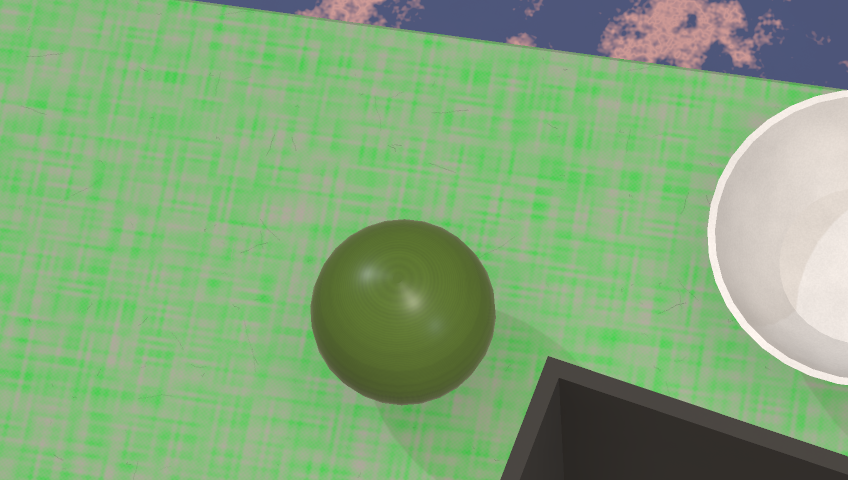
The distance from the camera to the ball at pixel (403, 312) is 4.7 feet.
Of the spot at pixel (738, 184) and the spot at pixel (842, 83), nearest the camera position is the spot at pixel (738, 184).
The camera sees the spot at pixel (467, 445) at a depth of 4.8 feet.
Measured in 3D, the distance from the spot at pixel (738, 184) to the ball at pixel (403, 312) is 0.5 feet.
The distance from the camera to the spot at pixel (770, 184) is 4.9 feet.
The spot at pixel (34, 467) lies at roughly 4.8 feet from the camera.
